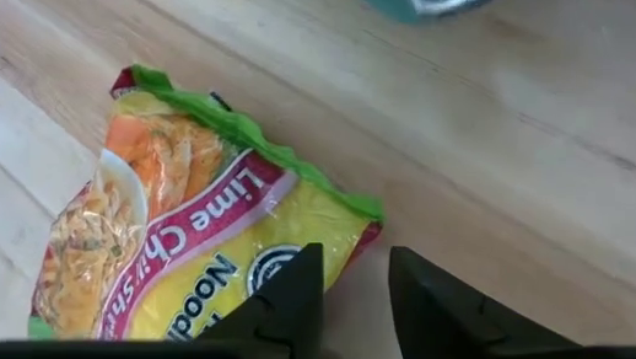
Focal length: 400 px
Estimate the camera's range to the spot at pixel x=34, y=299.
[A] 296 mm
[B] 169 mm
[B] 169 mm
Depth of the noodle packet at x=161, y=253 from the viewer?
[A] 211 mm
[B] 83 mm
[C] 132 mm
[C] 132 mm
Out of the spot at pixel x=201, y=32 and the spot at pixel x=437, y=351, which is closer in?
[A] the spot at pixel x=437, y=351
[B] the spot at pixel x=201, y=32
[A] the spot at pixel x=437, y=351
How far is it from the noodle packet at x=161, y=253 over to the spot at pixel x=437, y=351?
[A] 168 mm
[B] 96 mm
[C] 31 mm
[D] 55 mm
[B] 96 mm
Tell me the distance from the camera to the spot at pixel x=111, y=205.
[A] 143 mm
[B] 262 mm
[A] 143 mm
